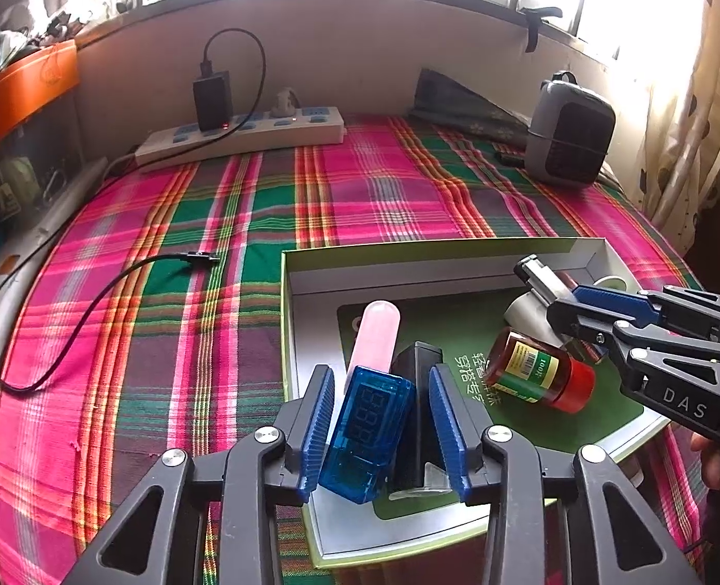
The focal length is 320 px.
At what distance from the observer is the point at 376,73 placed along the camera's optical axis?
37.5 centimetres

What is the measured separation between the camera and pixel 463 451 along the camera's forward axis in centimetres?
7.2

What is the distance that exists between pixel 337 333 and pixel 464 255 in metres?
0.089

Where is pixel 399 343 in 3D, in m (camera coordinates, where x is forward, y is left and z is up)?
(0.171, -0.022, -0.028)

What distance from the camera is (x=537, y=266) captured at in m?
0.172

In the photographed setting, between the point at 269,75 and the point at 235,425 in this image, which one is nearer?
the point at 235,425

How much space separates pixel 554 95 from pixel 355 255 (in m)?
0.300

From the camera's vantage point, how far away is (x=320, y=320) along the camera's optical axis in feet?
0.587

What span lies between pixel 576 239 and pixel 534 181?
6.96 inches

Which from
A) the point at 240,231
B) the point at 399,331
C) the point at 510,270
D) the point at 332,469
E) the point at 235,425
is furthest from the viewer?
the point at 240,231

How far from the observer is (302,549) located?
0.332 feet

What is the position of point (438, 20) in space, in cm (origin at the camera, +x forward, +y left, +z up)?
(31.8, -10.3, 38.4)

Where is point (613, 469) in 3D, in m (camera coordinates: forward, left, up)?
(0.052, -0.063, -0.045)

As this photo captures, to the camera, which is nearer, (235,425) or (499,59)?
(235,425)

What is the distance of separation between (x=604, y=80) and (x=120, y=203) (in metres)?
0.798

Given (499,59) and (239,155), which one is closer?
(239,155)

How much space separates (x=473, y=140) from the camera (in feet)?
1.297

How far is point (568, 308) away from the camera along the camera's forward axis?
14.4 centimetres

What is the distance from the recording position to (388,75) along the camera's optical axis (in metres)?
0.380

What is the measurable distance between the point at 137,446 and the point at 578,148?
0.476m

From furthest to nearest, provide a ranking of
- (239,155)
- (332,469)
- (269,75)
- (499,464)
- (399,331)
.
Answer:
(269,75)
(239,155)
(399,331)
(332,469)
(499,464)

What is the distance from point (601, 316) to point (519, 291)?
0.077 m

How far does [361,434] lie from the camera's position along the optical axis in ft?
0.371
